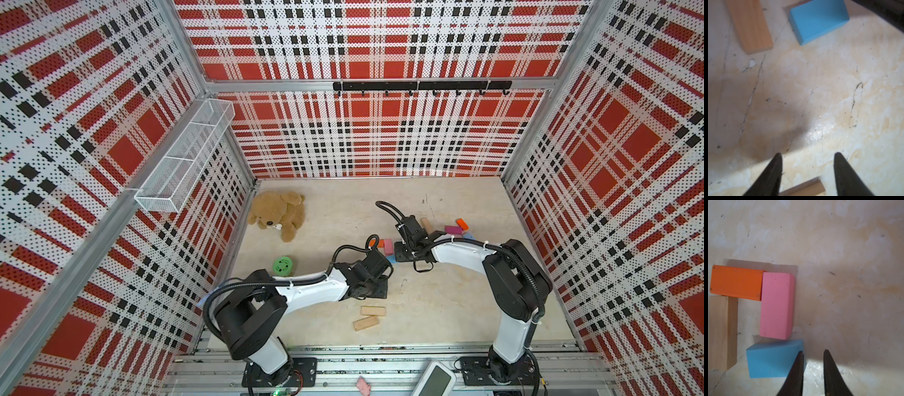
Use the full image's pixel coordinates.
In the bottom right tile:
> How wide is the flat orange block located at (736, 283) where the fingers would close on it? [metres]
About 0.029 metres.
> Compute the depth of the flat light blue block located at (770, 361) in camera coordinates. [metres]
About 0.110 metres.
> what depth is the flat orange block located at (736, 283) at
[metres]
About 0.115 metres.
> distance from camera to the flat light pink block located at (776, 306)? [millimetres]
About 108 millimetres.
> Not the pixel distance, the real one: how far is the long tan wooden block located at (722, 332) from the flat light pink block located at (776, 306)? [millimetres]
About 69 millimetres.
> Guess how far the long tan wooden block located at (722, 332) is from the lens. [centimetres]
About 11.9 centimetres.
